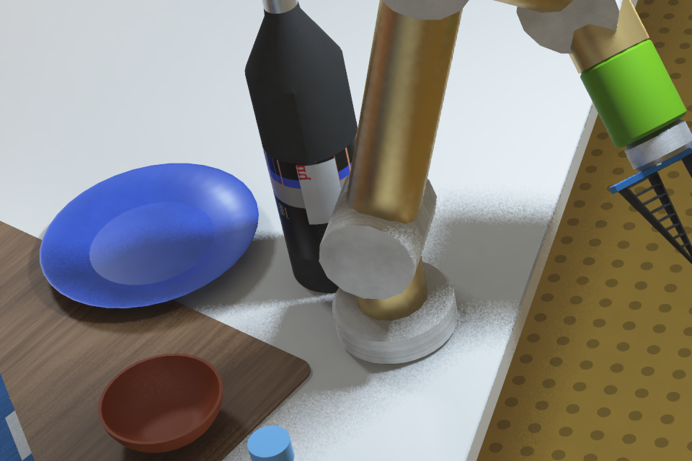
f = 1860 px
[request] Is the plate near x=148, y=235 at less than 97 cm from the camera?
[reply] No
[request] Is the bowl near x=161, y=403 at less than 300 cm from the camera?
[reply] Yes
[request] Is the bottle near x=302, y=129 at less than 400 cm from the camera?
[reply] Yes
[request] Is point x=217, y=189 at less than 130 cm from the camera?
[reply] No
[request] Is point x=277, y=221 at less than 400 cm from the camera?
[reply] Yes
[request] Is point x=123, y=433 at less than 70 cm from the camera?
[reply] No
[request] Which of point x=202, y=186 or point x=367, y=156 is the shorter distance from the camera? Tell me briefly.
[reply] Closer: point x=367, y=156
